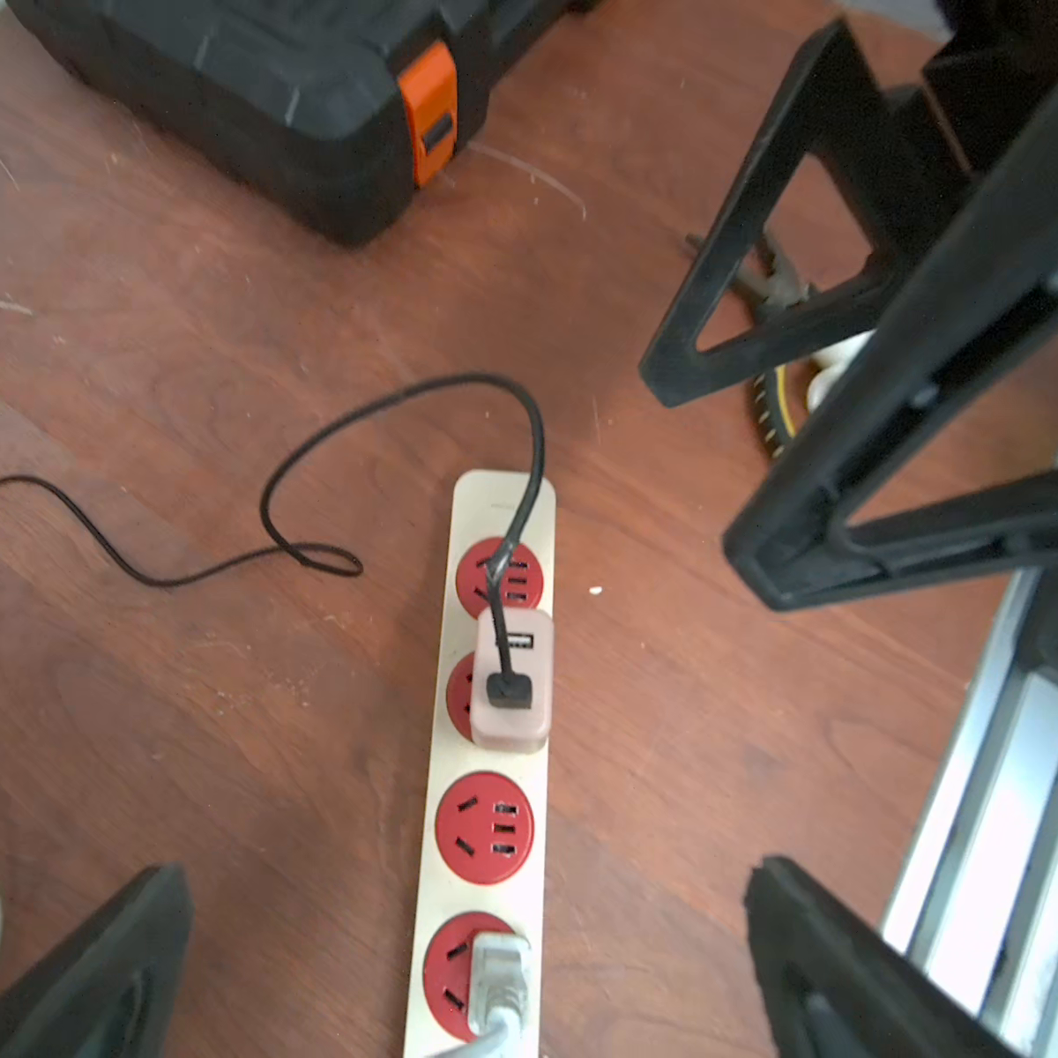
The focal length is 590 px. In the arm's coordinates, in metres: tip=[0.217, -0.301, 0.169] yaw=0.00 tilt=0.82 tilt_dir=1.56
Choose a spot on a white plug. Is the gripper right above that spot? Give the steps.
White plug: pixel (499, 979)
Where the gripper would land: (471, 819)
Offset right in the picture ≈ 0.009 m
Offset up in the picture ≈ -0.045 m
Picture right, in the arm's axes = (cos(yaw), sin(yaw)) = (cos(0.00), sin(0.00)) = (1.000, 0.000)
Picture up, in the arm's axes = (-sin(yaw), cos(yaw)) = (0.000, 1.000)
Move = offset right · picture right + offset up · picture up = 0.009 · (1.000, 0.000) + (-0.045) · (0.000, 1.000) = (0.009, -0.045) m
Goal = tip + move = (0.217, -0.301) + (0.009, -0.045) = (0.226, -0.346) m
Length of the move = √(0.009² + (-0.045)²) = 0.046 m
Lined up (within 0.02 m)? 0.046 ≥ 0.02, so no
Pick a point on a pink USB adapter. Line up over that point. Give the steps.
Pink USB adapter: pixel (512, 724)
Where the gripper would land: (471, 819)
Offset right in the picture ≈ 0.014 m
Offset up in the picture ≈ 0.029 m
Picture right, in the arm's axes = (cos(yaw), sin(yaw)) = (cos(0.00), sin(0.00)) = (1.000, 0.000)
Picture up, in the arm's axes = (-sin(yaw), cos(yaw)) = (0.000, 1.000)
Move = offset right · picture right + offset up · picture up = 0.014 · (1.000, 0.000) + 0.029 · (0.000, 1.000) = (0.014, 0.029) m
Goal = tip + move = (0.217, -0.301) + (0.014, 0.029) = (0.231, -0.272) m
Length of the move = √(0.014² + 0.029²) = 0.032 m
Lined up to begin with (within 0.02 m)? 0.032 ≥ 0.02, so no
